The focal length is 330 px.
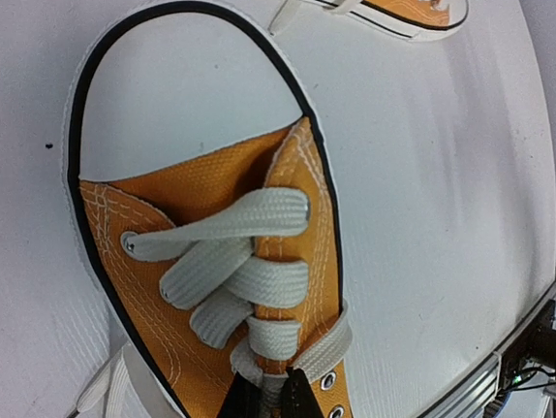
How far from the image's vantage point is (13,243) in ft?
0.513

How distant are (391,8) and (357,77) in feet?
0.221

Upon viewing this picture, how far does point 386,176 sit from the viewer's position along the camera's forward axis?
0.267 meters

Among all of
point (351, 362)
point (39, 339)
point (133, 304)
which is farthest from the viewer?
point (351, 362)

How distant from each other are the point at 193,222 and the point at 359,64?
8.97 inches

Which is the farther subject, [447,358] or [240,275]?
[447,358]

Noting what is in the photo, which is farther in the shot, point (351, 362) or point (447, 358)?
point (447, 358)

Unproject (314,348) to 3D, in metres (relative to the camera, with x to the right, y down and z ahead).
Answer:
(0.010, 0.040, 0.088)

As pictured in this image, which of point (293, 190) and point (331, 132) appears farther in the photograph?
point (331, 132)

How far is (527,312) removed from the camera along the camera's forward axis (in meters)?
0.426

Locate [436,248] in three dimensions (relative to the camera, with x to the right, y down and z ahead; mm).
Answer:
(157, 39, 300)

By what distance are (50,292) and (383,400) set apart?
12.35 inches

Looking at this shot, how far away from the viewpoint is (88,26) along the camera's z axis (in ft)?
0.545

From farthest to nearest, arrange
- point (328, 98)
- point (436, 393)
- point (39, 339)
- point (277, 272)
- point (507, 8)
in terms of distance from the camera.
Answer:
point (507, 8)
point (436, 393)
point (328, 98)
point (39, 339)
point (277, 272)

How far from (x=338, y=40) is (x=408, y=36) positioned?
0.077 metres

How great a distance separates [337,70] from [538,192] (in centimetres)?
40.7

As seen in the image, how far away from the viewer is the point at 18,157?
156 mm

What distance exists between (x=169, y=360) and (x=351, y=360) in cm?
21.0

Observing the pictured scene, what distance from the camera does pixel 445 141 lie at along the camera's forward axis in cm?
29.8

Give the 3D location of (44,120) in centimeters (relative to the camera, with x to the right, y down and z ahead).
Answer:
(-14.2, -5.4, 16.1)

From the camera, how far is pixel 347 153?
0.249 meters

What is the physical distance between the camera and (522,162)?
0.378 meters

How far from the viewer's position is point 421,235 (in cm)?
29.0
